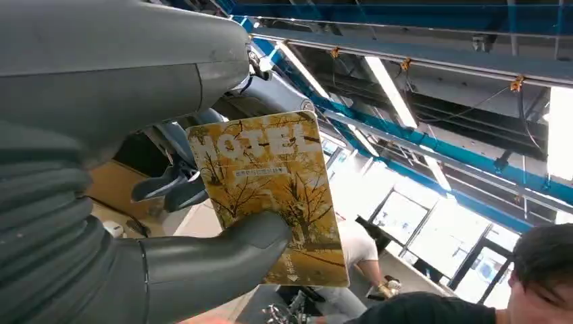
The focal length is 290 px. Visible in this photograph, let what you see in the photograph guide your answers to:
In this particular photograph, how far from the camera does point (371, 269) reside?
1.96 meters

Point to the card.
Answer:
[270, 192]
